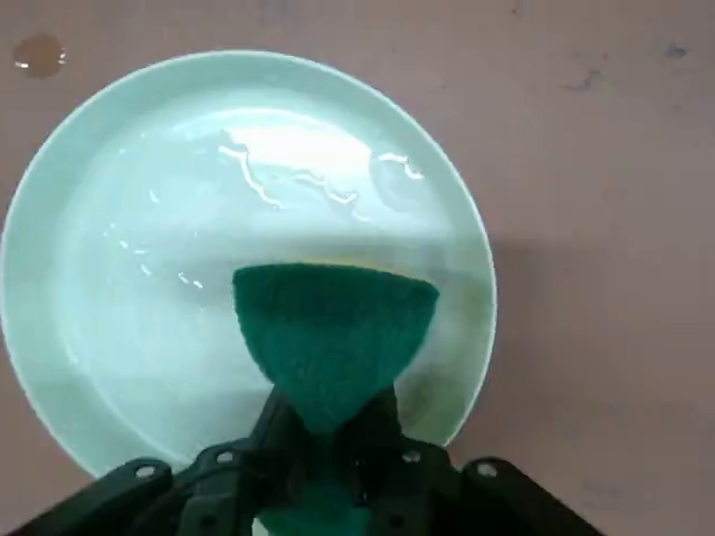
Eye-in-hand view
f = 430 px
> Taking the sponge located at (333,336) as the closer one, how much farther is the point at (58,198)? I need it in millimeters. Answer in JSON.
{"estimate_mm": 37}
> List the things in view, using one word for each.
plate, sponge, gripper, table, water
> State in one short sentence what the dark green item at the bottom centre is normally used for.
It is normally used for scrubbing and washing dishes.
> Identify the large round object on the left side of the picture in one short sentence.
It is a pale mint green plate.
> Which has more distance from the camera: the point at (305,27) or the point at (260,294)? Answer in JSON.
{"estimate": "point at (305,27)"}
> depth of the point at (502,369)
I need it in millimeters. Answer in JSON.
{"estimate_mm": 182}
